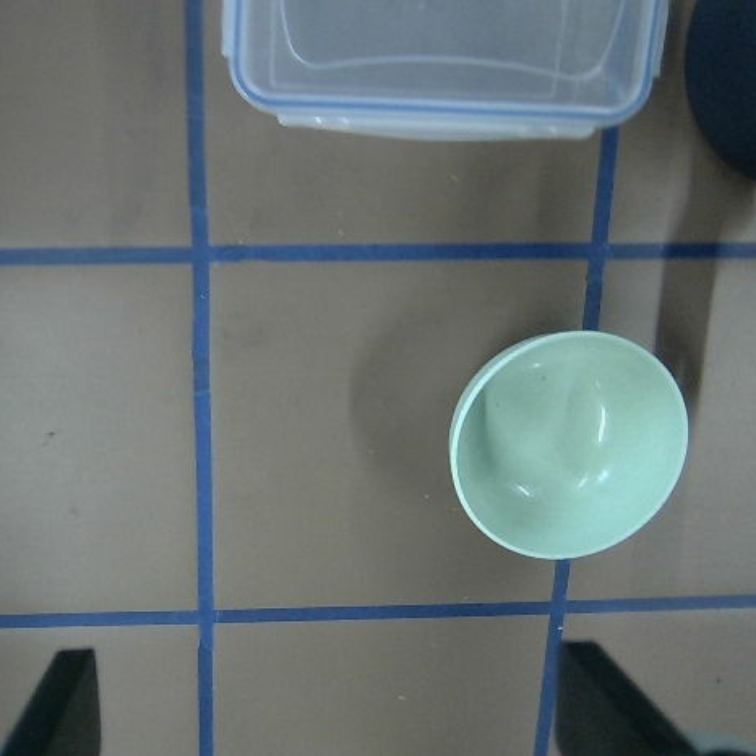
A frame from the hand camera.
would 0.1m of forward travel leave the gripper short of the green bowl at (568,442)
yes
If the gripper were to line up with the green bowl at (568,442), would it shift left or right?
From what I can see, right.
